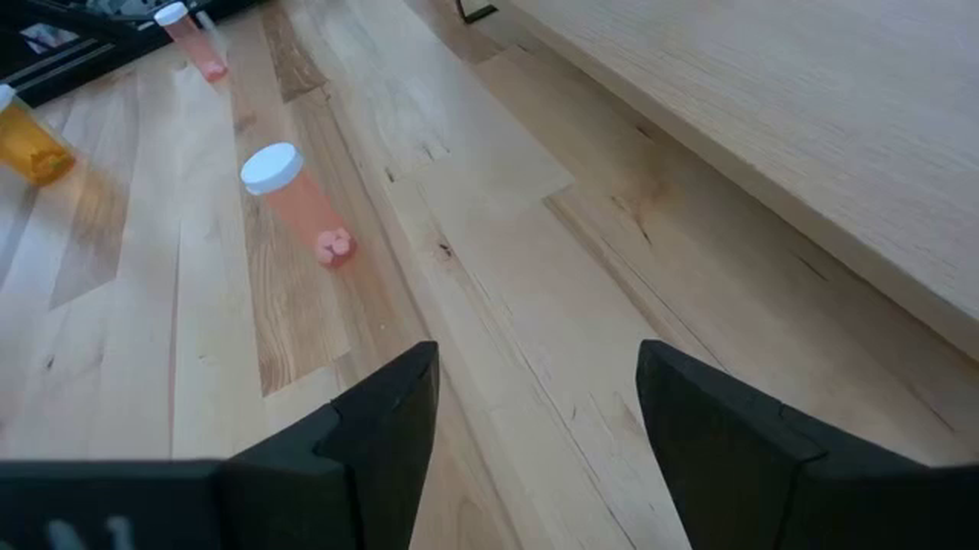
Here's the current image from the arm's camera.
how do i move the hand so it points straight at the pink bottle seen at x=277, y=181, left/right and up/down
Depth aside, aligning with the pink bottle seen at x=277, y=181 needs a move of 10.6 centimeters left and 1.8 centimeters up.
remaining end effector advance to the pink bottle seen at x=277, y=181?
Ignoring sideways offset, the pink bottle seen at x=277, y=181 is ahead of the fingertips along the gripper's pointing direction by 12.1 centimeters.
